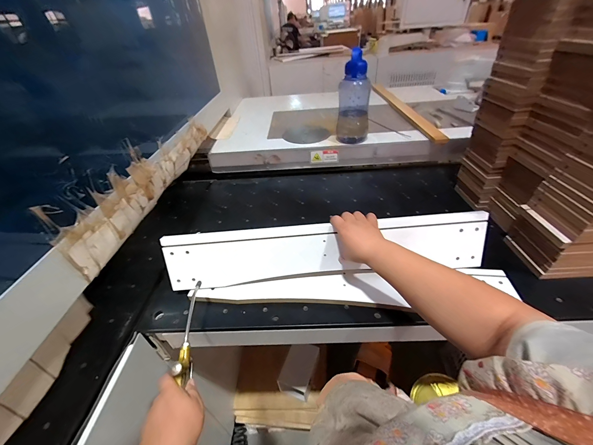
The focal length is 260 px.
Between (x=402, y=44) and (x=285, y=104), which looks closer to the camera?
(x=285, y=104)

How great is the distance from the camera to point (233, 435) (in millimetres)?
1061

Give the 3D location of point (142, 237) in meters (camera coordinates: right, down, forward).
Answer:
(-0.439, 0.044, 0.729)

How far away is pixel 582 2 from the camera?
406 mm

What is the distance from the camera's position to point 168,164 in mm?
630

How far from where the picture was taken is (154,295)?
56.4 centimetres

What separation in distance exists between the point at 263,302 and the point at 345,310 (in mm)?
170

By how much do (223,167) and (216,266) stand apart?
0.48 meters

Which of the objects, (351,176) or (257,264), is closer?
(257,264)

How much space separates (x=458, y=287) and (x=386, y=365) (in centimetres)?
85.4

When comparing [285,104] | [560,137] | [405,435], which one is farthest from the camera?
[285,104]

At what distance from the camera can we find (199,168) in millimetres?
1268

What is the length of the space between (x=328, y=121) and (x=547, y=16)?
2.308ft

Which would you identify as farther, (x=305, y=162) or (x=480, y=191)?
(x=305, y=162)

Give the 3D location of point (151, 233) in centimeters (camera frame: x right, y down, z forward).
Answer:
(-42.1, 3.0, 74.2)

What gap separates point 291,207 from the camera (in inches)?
31.26

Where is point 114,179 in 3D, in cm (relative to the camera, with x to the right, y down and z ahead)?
(-32.5, -7.7, 45.6)

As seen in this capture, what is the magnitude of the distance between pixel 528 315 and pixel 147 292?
675mm

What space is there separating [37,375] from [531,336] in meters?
0.64

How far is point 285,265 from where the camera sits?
1.798 feet

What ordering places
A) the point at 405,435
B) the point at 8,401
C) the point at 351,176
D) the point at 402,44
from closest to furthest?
1. the point at 405,435
2. the point at 8,401
3. the point at 351,176
4. the point at 402,44

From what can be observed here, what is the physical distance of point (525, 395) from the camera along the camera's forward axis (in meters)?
0.23

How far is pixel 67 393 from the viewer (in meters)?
0.44
